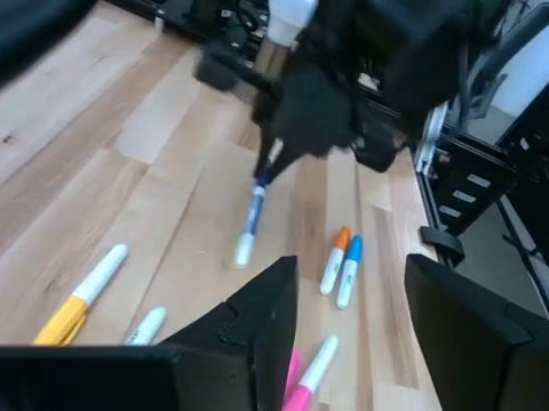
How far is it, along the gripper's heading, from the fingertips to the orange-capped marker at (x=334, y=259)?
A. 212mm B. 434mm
A
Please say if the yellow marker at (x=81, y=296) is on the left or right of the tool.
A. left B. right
A
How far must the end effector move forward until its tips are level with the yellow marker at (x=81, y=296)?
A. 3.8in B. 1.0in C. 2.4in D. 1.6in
A
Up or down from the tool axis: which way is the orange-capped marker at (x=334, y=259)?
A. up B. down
B
